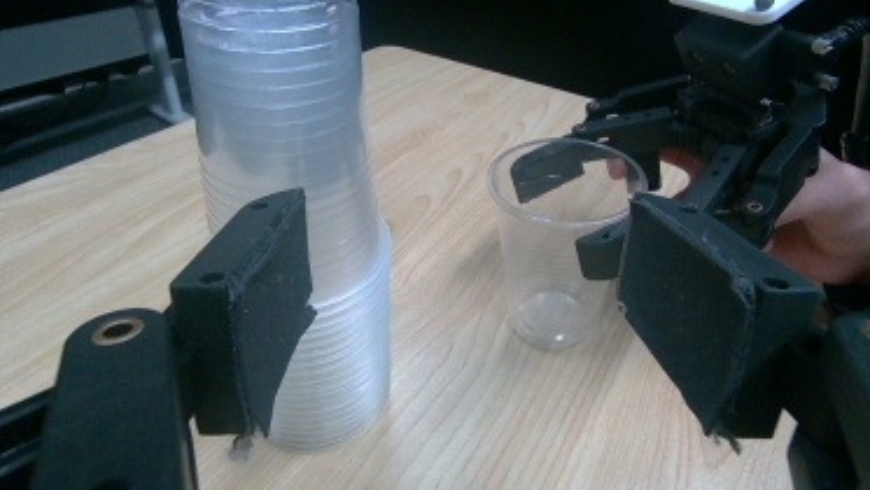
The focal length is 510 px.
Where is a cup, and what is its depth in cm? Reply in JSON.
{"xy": [565, 180], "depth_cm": 26.5}
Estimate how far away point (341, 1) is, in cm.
14.0
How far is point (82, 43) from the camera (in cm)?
148.1
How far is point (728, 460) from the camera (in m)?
0.23
